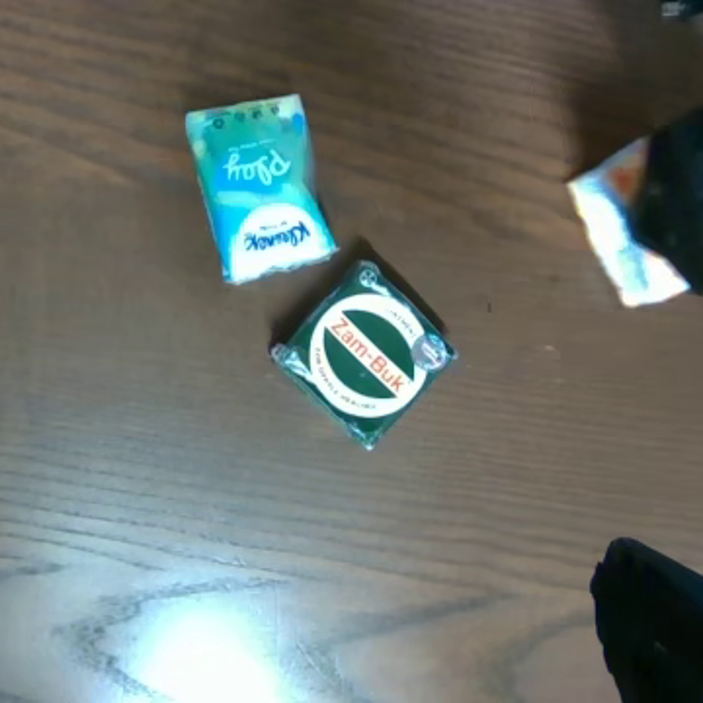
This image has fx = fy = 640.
The side of the image the teal tissue pack at x=250, y=135 must move toward to reach the green Zam-Buk tin at x=368, y=352 is the right.
In image terms, the vertical direction the green Zam-Buk tin at x=368, y=352 must move to reach the teal tissue pack at x=250, y=135 is up.
